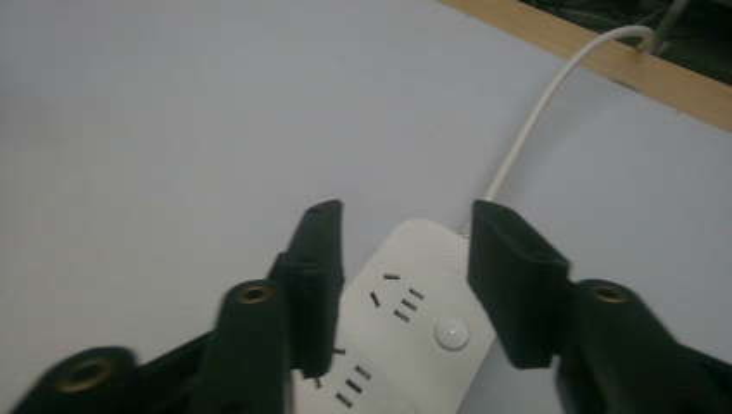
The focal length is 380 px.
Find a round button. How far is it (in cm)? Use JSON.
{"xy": [451, 328], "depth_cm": 16.2}
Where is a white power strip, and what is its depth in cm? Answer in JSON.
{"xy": [415, 335], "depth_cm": 16.1}
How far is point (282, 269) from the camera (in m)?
0.07
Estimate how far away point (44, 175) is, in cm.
25.3
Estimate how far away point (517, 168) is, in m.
0.26
